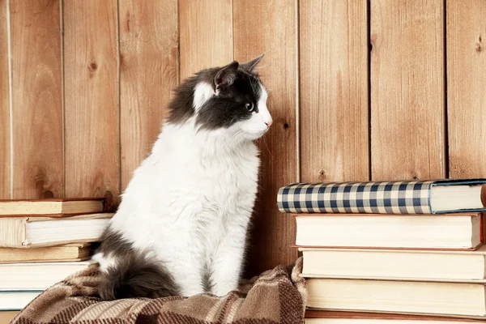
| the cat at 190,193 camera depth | 0.975 meters |
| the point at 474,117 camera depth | 0.992 meters |
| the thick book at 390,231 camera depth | 0.871 meters |
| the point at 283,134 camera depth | 1.084 meters |
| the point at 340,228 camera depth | 0.893 meters |
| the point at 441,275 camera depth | 0.848 meters |
